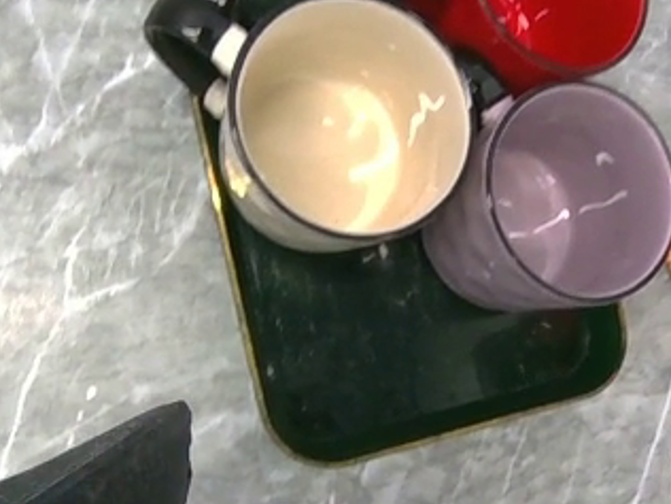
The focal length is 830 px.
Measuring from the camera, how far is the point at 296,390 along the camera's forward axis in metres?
0.37

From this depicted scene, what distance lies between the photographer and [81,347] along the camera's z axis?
1.172 feet

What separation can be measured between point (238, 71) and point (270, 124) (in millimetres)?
60

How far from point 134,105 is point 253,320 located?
104mm

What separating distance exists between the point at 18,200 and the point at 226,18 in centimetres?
12.1

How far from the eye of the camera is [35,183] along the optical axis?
36.3cm

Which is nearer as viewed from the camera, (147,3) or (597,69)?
(597,69)

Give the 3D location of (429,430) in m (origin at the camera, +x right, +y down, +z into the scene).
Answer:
(0.044, 0.083, 0.379)

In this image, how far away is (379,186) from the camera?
378 mm

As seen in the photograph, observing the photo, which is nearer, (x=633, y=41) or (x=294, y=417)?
(x=633, y=41)

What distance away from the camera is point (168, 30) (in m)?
0.31

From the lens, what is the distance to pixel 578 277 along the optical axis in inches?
14.71

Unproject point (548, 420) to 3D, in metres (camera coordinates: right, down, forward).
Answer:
(0.107, 0.084, 0.402)

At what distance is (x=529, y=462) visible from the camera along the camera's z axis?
39.6cm

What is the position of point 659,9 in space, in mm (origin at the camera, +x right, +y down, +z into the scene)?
(179, -135, 452)

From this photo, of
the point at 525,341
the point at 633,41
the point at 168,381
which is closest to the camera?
the point at 633,41

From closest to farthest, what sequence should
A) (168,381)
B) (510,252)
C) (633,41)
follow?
(510,252) < (633,41) < (168,381)

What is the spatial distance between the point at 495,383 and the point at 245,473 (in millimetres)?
125

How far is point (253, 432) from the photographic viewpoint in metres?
0.37

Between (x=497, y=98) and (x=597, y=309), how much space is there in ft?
0.44

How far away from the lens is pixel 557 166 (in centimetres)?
38.9

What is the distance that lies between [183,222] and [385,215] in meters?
0.10
